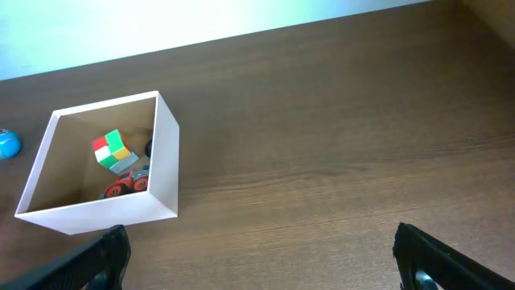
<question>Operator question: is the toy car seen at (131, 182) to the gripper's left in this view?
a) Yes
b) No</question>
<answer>a</answer>
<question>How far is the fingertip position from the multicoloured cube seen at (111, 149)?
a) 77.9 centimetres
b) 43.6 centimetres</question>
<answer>b</answer>
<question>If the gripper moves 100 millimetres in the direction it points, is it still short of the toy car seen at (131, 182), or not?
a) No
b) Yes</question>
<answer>b</answer>
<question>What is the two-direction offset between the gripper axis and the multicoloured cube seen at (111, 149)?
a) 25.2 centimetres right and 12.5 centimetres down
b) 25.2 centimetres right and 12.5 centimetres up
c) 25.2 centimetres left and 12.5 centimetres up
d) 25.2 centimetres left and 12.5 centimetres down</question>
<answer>d</answer>
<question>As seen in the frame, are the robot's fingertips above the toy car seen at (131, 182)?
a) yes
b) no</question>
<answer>b</answer>
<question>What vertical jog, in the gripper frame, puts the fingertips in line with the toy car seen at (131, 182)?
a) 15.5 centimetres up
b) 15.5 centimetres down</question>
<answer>b</answer>
